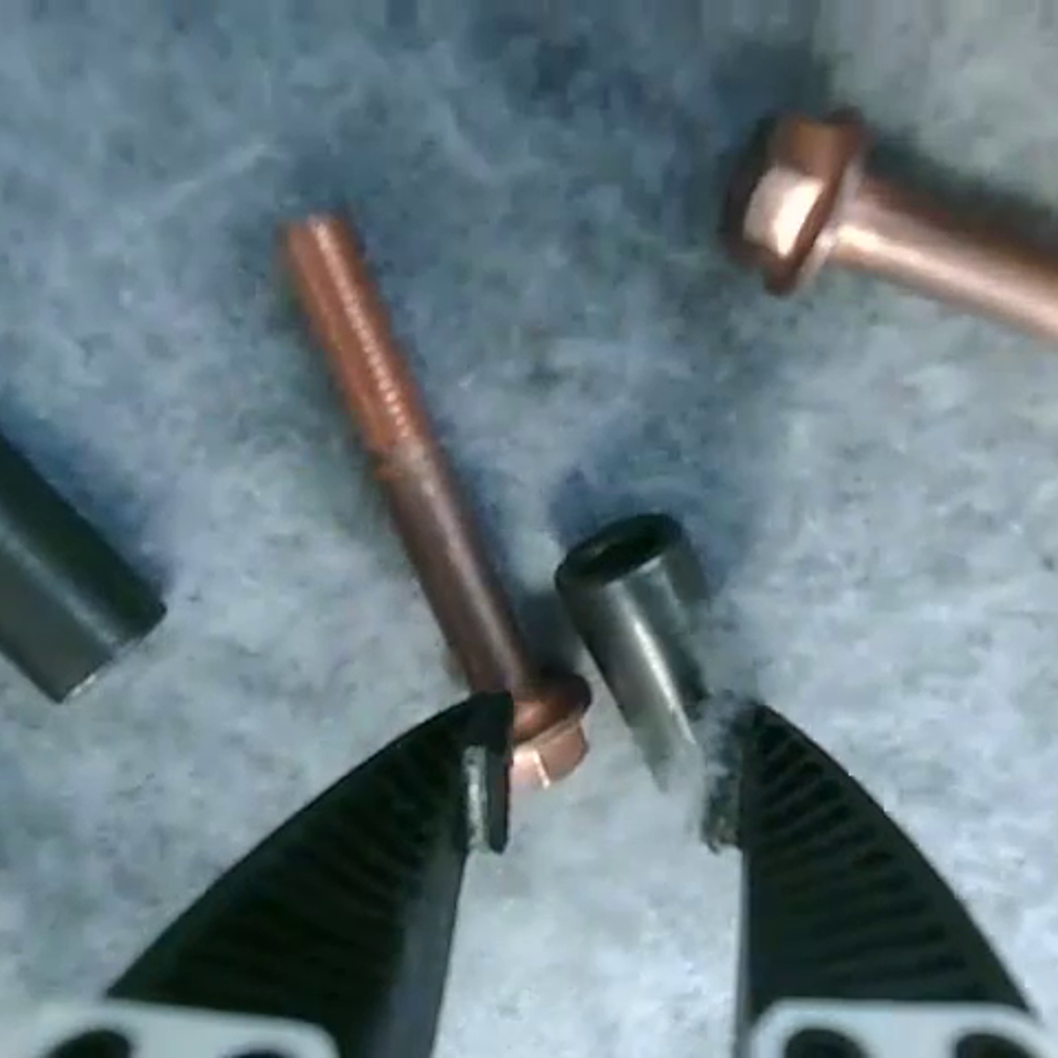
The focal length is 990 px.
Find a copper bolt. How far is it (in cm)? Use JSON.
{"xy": [333, 281], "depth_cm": 11.4}
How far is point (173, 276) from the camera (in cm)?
12.0
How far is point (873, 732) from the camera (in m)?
0.143
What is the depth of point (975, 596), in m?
0.136
